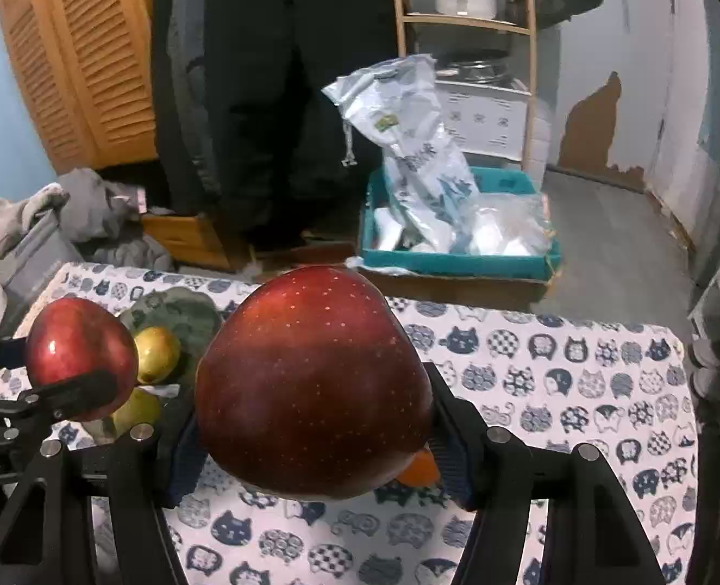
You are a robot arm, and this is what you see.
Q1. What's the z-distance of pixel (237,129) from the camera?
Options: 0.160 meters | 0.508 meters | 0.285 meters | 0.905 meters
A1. 0.508 meters

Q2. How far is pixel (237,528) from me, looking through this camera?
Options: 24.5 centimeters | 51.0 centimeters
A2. 24.5 centimeters

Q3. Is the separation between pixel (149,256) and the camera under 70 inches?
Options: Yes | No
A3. Yes

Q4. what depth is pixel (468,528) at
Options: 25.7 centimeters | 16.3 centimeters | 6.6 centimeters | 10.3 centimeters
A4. 25.7 centimeters

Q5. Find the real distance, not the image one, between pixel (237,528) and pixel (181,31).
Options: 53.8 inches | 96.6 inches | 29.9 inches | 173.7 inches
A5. 29.9 inches

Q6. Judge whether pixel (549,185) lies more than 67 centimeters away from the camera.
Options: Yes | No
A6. Yes

